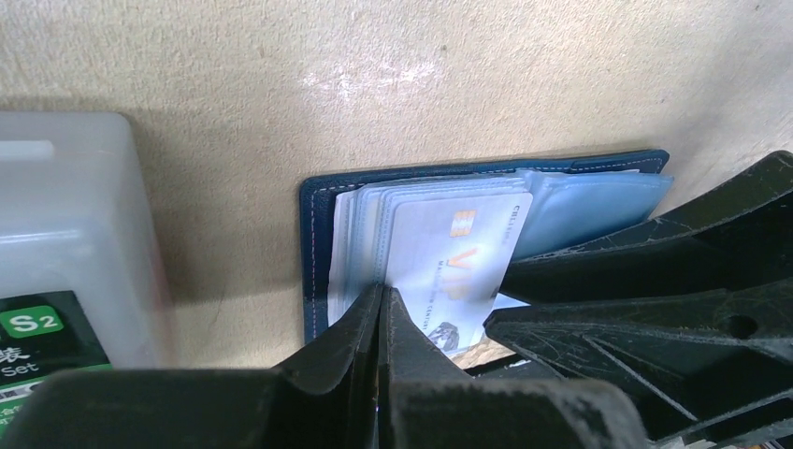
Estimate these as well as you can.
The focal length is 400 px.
Query: How much reach is still needed along the approach axis to get level with the card holder located at (x=321, y=187) in centimeters?
Result: 0.9 centimeters ahead.
Query: How far across, left or right, is the green label located at (x=28, y=322) from the jaws in centimeters?
Result: It's 5.4 centimeters to the left.
Query: The card holder located at (x=321, y=187) sideways from the fingers: how far in centimeters?
Result: My estimate is 1.6 centimeters to the left.
